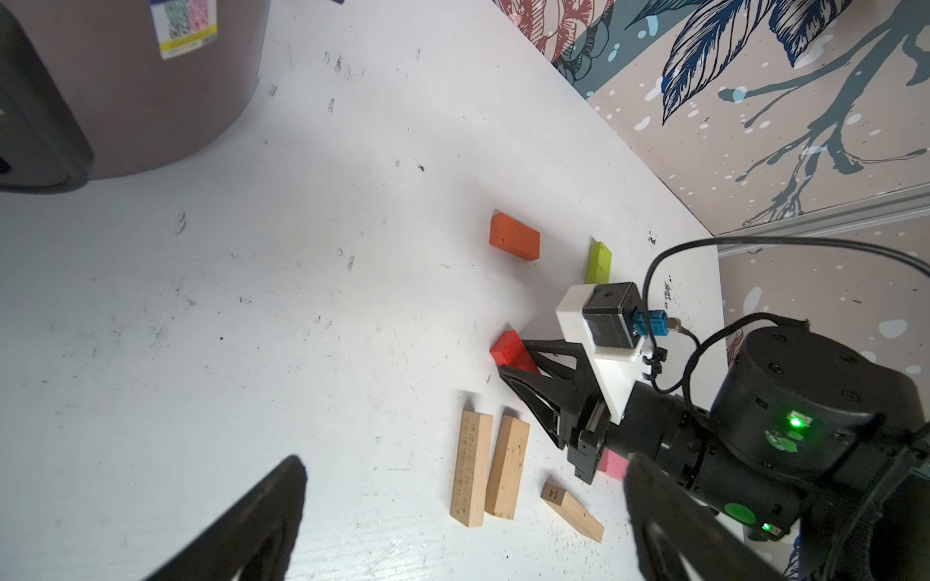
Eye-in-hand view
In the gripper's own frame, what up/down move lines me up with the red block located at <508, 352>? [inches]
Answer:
4.1 inches down
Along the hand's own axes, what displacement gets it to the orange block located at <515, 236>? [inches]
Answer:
2.1 inches right, then 0.9 inches down, then 10.2 inches forward
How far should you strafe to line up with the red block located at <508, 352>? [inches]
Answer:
1.7 inches right
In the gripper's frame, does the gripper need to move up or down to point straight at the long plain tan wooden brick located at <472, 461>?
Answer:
down
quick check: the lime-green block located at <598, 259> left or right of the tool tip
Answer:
right
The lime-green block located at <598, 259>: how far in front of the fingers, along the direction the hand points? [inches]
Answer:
13.1 inches
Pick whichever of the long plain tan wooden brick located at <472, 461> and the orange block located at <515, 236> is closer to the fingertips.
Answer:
the long plain tan wooden brick
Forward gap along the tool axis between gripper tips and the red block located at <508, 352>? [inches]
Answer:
7.3 inches
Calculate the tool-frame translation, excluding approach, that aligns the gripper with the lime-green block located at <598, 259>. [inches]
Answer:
7.0 inches right, then 3.1 inches down
